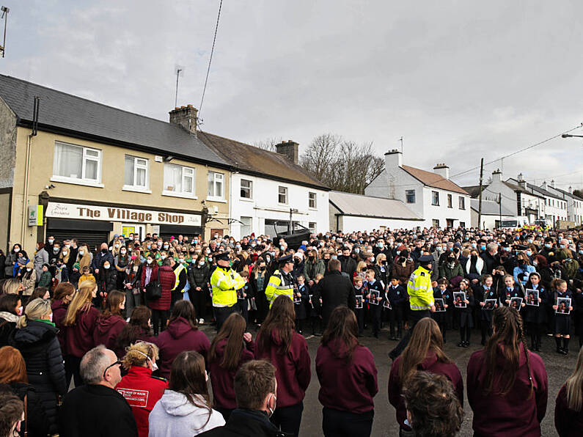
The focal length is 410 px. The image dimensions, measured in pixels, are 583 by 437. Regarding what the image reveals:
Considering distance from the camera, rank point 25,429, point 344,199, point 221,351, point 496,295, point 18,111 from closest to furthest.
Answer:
point 25,429 → point 221,351 → point 496,295 → point 18,111 → point 344,199

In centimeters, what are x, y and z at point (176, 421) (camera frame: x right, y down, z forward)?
(-78, 137, 275)

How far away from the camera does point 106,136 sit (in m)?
18.4

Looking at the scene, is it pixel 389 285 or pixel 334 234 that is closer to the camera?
pixel 389 285

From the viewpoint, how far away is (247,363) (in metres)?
2.68

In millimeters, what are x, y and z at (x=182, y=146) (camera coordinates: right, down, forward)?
(-6120, -4046, 22703)

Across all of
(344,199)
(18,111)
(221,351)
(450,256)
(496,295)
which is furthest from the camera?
(344,199)

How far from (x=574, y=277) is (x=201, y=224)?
17.3m

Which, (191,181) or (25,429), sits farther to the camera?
(191,181)

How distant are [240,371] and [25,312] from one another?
113 inches

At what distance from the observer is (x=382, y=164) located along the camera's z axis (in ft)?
190

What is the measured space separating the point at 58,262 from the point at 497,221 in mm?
51073

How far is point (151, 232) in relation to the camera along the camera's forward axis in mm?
19797

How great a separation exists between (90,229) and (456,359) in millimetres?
15301

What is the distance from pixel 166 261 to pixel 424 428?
8454 mm

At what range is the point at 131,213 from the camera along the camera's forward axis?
62.5ft

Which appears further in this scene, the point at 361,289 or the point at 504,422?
the point at 361,289

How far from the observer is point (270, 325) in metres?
4.03

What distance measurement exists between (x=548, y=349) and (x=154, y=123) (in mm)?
21558

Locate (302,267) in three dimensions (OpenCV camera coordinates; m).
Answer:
(0.29, 1.32, 10.84)

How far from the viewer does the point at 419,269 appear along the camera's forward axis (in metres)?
8.05

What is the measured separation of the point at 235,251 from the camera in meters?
13.3

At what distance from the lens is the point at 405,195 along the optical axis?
4275 centimetres
